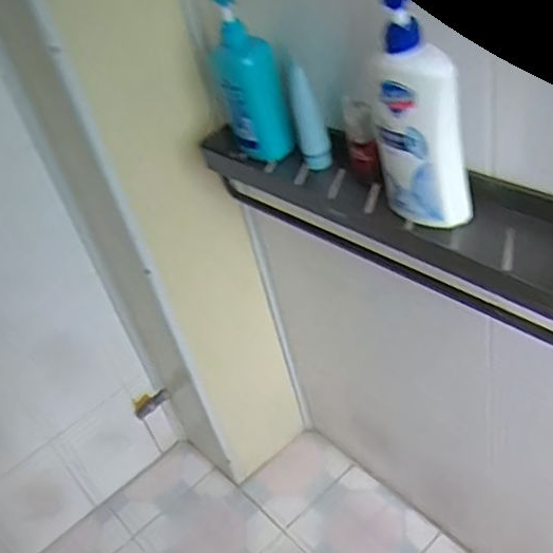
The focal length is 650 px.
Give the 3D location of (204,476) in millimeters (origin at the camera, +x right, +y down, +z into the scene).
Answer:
(-176, 486, 1580)

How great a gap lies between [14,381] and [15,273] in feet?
0.81

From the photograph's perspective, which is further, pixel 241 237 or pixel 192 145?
pixel 241 237

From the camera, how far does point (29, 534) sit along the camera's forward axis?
4.786ft

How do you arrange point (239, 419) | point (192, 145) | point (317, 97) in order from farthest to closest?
point (239, 419) > point (192, 145) > point (317, 97)

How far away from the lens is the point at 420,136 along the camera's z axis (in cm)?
65.7

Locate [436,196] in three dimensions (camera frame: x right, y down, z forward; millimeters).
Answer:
(173, -86, 707)

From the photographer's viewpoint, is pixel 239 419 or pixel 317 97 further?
pixel 239 419

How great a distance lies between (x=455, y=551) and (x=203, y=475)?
601 mm

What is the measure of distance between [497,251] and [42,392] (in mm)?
1039

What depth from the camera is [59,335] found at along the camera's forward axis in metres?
1.36

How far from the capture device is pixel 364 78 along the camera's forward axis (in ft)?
2.56

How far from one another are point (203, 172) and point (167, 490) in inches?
31.81

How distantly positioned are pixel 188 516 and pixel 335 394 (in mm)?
448

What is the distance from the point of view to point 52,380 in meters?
1.39

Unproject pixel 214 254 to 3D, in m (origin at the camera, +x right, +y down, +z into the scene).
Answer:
(-0.129, -0.045, 1.362)

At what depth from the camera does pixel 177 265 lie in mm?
1337

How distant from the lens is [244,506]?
4.964 ft

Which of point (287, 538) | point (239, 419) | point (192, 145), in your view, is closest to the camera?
point (192, 145)

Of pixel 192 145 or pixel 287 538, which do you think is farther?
pixel 287 538

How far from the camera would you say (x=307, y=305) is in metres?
1.50

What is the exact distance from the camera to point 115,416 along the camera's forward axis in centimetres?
151.2

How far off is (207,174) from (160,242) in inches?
6.69
